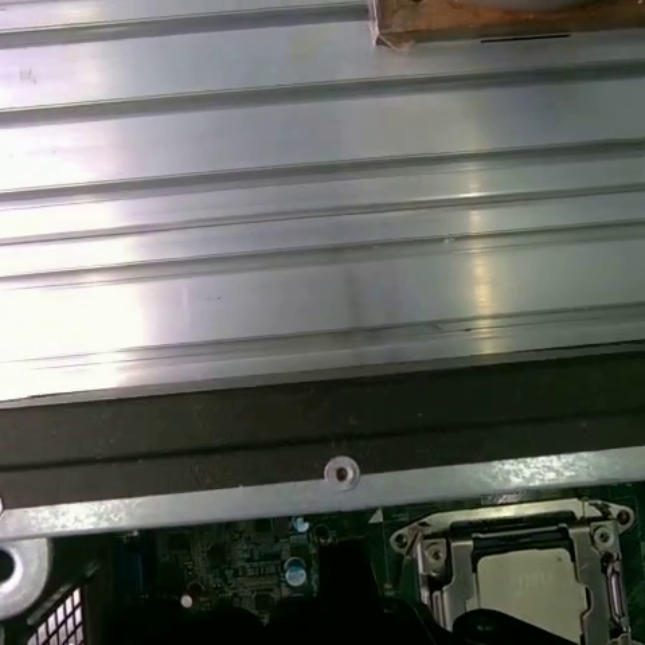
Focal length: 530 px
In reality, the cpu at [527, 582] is 0.030 meters wide.
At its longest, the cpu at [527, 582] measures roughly 0.047 meters.
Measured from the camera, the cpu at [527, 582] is 0.210 meters away.
